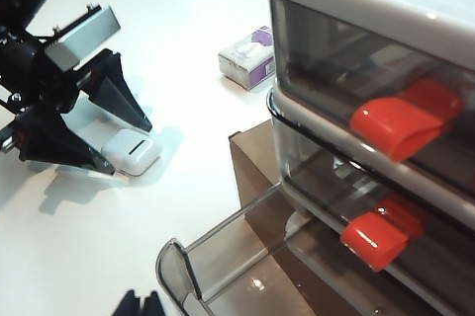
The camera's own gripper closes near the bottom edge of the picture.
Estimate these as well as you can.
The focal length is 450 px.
1. Sideways move to line up with the case located at column 133, row 152, please.
4.8cm left
2. Tell me whether the jaws would still fall short of the case located at column 133, row 152 once pushed 70cm along their axis. True or false?
false
